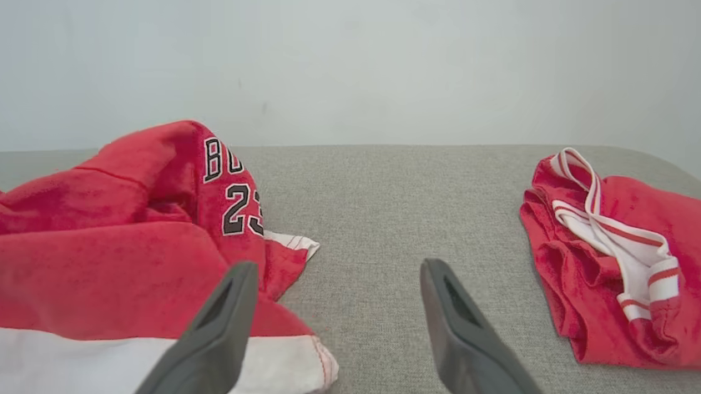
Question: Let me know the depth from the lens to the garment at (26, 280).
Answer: About 0.181 m.

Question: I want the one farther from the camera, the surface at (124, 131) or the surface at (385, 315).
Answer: the surface at (124, 131)

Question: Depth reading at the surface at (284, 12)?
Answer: The depth is 0.608 m.

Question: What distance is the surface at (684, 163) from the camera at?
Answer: It's 0.665 m away.

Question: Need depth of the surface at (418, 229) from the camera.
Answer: 0.299 m from the camera.

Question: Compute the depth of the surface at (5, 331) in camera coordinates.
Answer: Roughly 0.187 m from the viewpoint.

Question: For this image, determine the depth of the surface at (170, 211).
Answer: Roughly 0.227 m.

